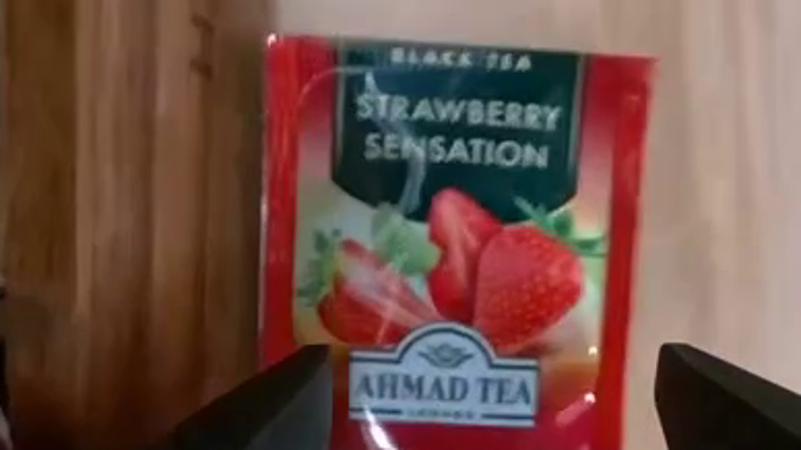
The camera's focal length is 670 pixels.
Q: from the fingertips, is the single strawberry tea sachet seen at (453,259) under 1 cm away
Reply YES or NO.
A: NO
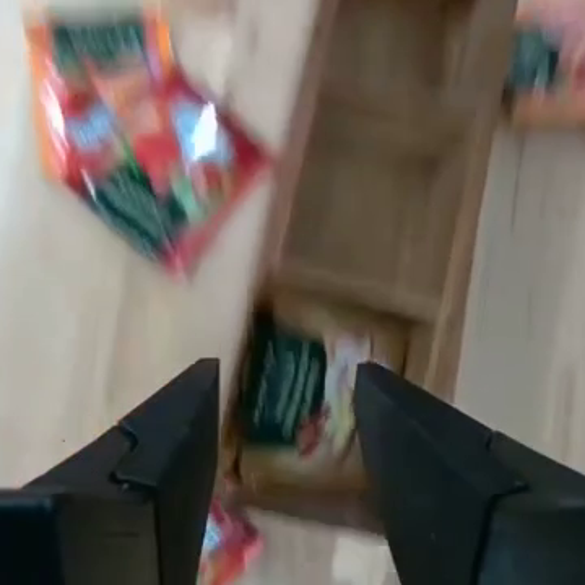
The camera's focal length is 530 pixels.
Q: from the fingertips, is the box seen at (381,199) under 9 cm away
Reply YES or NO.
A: NO
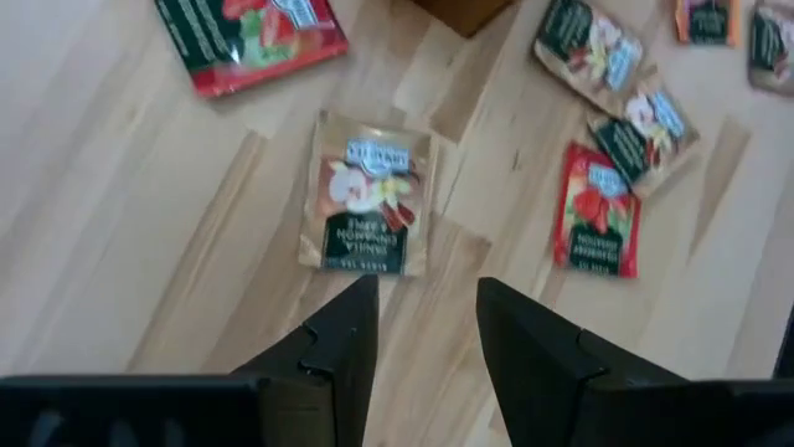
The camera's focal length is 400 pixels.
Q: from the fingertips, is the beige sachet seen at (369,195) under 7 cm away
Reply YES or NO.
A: NO
